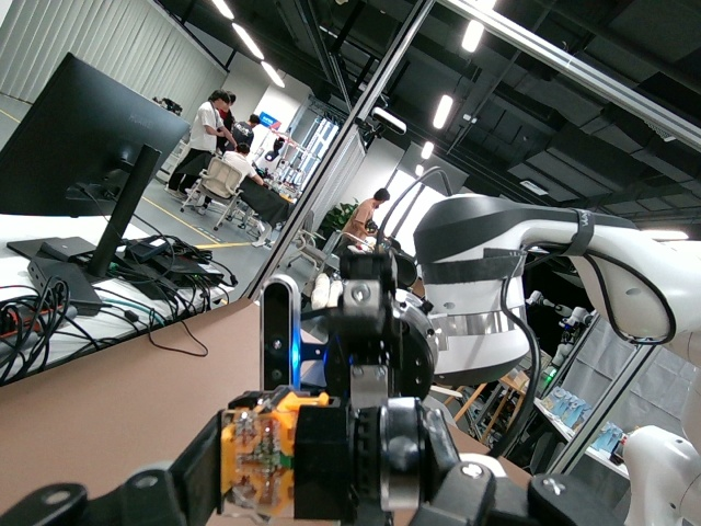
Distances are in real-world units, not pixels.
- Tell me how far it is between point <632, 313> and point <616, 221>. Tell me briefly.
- distance from point <632, 313> to point <616, 221> is roughly 98 millimetres
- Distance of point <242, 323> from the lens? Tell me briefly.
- The camera is separated from point <242, 323> by 1279 millimetres.
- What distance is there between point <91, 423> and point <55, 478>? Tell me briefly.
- The distance separating point <91, 423> and point <55, 478> is roughly 110 millimetres.
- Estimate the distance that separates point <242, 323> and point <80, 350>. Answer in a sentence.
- The vector from point <242, 323> to point <80, 350> has a length of 562 millimetres.
